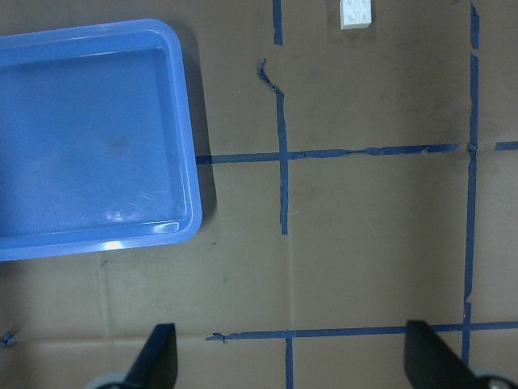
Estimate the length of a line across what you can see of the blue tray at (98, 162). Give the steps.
Actual size ≈ 26.2 cm
Opposite edges: (79, 27), (102, 249)
Size in the image = √((102 − 79)² + (249 − 27)²) = 223 px
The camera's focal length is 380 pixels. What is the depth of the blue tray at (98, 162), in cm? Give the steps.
Depth = focal length × actual size ÷ size in the image = 380 × 26.2 ÷ 223 = 44.6 cm
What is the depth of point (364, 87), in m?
0.463
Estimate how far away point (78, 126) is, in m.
0.476
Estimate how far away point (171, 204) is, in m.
0.487
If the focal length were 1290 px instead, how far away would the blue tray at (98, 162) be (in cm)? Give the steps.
Depth = focal length × actual size ÷ size in the image = 1290 × 26.2 ÷ 223 = 151.6 cm
